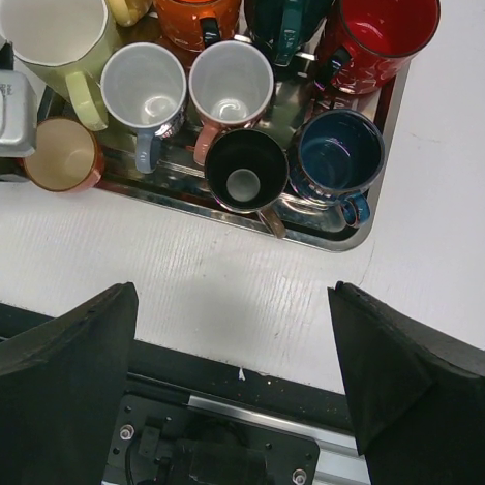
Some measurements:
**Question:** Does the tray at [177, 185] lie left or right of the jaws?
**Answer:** left

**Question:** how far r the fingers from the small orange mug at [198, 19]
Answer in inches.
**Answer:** about 11.3 in

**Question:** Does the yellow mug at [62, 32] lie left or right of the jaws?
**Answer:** left

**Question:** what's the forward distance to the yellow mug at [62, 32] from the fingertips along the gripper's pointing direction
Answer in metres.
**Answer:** about 0.236 m

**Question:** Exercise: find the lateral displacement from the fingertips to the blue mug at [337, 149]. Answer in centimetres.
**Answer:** 10.1 cm right

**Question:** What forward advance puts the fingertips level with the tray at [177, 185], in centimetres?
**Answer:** about 21.5 cm

